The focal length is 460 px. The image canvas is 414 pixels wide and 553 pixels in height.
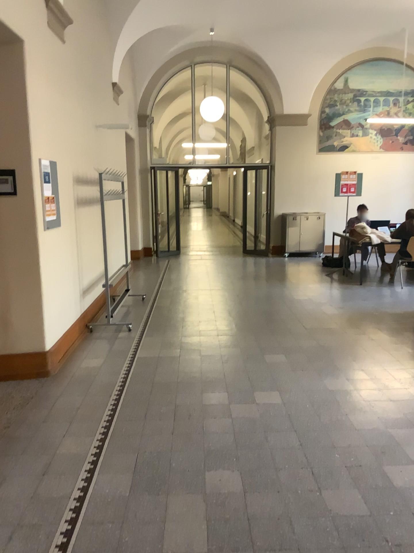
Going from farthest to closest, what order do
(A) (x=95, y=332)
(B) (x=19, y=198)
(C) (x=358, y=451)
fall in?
1. (A) (x=95, y=332)
2. (B) (x=19, y=198)
3. (C) (x=358, y=451)

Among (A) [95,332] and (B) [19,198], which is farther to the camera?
(A) [95,332]

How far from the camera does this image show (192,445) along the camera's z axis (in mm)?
2814

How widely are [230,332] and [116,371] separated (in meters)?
1.43

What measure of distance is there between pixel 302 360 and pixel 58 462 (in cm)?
229

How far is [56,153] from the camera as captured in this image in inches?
163

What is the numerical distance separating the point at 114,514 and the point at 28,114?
9.56ft

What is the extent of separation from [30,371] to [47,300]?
24.0 inches

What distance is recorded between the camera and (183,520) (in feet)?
7.17

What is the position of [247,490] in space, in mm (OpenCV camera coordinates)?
(218, 1145, 2395)

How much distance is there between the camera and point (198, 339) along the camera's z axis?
4730 millimetres

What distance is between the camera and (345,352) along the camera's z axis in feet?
14.2

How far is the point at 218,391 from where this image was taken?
356 centimetres

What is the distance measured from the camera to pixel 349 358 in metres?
4.18

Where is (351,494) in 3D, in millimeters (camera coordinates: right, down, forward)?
(745, 1147, 2352)

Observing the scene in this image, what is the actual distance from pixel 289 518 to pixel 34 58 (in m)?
3.69

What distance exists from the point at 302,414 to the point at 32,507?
5.83 feet

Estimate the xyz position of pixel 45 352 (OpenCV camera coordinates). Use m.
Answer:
(-1.37, 0.69, 3.90)

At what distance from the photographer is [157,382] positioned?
12.2 feet

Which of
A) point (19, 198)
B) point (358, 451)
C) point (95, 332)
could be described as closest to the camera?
point (358, 451)

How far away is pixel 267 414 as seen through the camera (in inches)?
125
